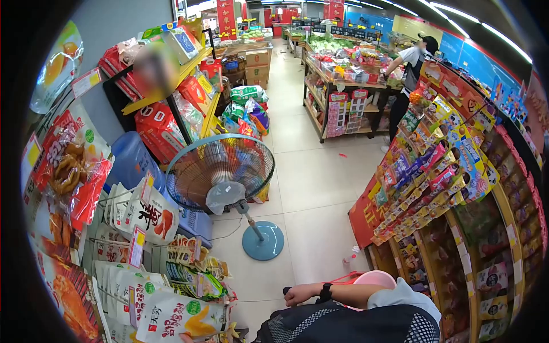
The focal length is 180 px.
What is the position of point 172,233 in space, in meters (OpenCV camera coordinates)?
(-0.437, 0.229, 0.527)

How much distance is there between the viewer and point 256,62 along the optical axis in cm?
284.1

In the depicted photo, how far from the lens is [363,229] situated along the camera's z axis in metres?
1.355

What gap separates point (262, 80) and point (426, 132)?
3.273 m

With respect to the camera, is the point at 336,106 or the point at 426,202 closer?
the point at 426,202

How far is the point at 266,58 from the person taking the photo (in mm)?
2727

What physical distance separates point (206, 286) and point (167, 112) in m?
1.037

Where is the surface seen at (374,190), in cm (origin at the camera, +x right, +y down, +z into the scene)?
(61.1, 12.4, 113.9)

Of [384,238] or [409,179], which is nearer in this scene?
[409,179]

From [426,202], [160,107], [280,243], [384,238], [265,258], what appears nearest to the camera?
[426,202]

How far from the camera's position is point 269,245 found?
1.432 metres

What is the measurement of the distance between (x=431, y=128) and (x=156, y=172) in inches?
51.15

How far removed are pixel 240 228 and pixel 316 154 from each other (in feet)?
4.245

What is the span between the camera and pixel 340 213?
5.495 feet

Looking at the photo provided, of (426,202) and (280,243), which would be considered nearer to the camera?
(426,202)

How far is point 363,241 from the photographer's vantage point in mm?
1402

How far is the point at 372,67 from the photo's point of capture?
1703 millimetres

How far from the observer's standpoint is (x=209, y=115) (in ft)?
4.724

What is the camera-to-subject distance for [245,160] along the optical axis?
5.244 ft

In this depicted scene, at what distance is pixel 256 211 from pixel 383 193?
1.142 meters

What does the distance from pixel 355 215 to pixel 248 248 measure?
39.22 inches

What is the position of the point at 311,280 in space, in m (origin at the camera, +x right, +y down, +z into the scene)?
(0.183, 0.872, 1.228)

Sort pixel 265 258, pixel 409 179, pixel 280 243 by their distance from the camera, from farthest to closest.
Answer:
pixel 280 243, pixel 265 258, pixel 409 179
